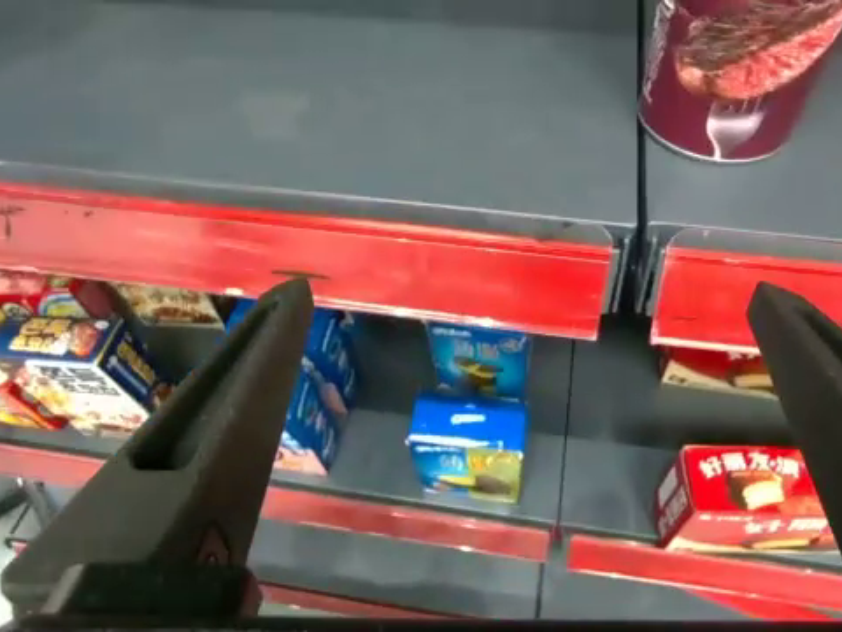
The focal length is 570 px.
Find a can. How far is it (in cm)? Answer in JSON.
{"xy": [735, 50], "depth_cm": 19.4}
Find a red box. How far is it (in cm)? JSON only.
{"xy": [735, 492], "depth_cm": 44.4}
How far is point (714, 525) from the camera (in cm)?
45.6
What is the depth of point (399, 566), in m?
0.806
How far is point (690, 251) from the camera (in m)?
0.205
